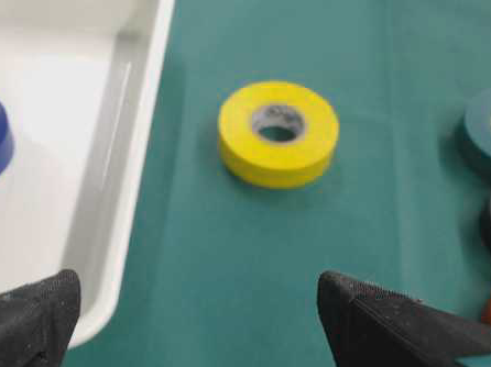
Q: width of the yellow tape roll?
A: 74 millimetres
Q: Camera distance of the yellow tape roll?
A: 457 millimetres
